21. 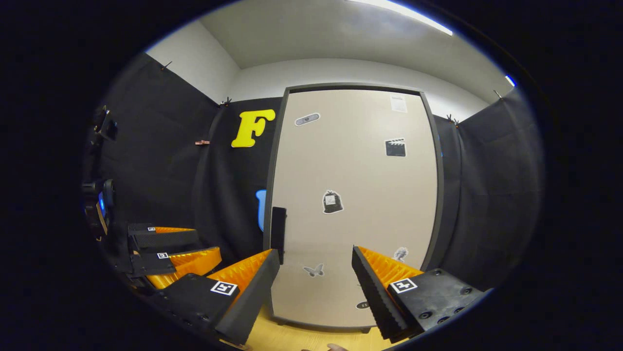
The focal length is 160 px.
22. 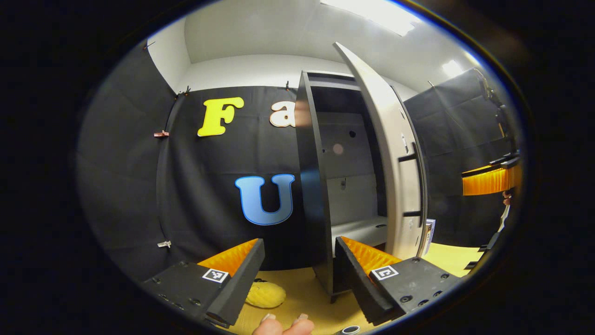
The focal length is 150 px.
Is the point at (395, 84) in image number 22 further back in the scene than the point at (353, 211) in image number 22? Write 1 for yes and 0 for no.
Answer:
1
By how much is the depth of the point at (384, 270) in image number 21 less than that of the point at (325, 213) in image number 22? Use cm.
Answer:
25.3
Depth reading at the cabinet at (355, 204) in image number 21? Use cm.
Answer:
28.4
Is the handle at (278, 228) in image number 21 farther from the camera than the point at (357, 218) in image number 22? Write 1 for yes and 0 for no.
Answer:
0
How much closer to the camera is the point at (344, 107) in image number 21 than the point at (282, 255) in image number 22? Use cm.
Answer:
40.9
